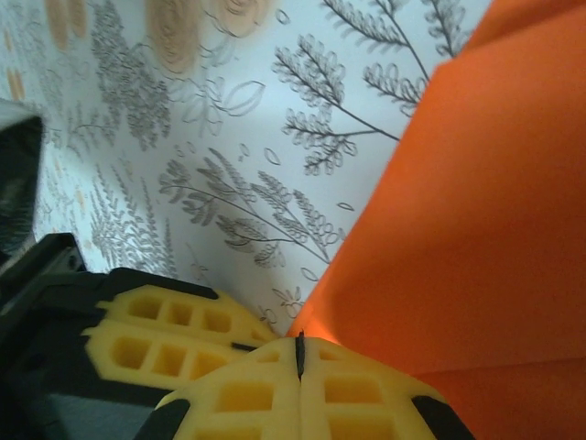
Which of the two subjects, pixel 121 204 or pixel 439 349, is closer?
pixel 439 349

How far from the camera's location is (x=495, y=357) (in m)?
0.070

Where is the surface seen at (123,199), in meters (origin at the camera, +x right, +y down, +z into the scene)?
(-0.103, -0.012, 0.212)

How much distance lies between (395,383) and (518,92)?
0.181 feet

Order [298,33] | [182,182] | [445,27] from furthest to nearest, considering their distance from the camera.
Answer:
[182,182], [298,33], [445,27]

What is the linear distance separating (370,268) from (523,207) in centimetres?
3.6

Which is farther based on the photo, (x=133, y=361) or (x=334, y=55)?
(x=133, y=361)

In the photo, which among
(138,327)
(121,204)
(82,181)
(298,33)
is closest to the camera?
(298,33)

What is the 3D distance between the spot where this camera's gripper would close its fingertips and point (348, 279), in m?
0.024

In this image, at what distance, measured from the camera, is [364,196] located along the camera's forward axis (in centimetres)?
8.7

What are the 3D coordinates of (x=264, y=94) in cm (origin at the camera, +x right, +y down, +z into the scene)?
(-0.9, -3.6, 10.3)

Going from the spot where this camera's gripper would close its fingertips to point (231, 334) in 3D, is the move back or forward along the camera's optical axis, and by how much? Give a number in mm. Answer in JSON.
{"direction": "forward", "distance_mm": 27}

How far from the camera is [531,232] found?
2.37 inches

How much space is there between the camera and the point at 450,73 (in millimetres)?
65

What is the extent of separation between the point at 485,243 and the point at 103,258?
283mm

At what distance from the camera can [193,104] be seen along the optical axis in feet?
0.428

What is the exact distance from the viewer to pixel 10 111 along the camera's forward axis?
0.083 m

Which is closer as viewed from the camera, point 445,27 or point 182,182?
point 445,27

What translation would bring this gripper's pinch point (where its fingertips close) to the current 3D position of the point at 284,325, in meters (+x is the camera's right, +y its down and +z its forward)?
(-0.005, 0.001, 0.031)

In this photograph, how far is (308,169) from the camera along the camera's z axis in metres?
0.098

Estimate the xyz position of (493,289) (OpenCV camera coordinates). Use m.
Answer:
(0.038, 0.013, 0.067)

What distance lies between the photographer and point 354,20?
7.7 centimetres

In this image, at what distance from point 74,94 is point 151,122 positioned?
0.113 meters

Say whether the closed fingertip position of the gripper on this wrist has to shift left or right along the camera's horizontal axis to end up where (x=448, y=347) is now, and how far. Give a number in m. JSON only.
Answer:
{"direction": "right", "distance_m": 0.032}

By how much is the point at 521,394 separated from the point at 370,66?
72 mm

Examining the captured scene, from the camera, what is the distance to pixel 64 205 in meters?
0.336

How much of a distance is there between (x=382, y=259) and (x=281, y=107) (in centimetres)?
5.0
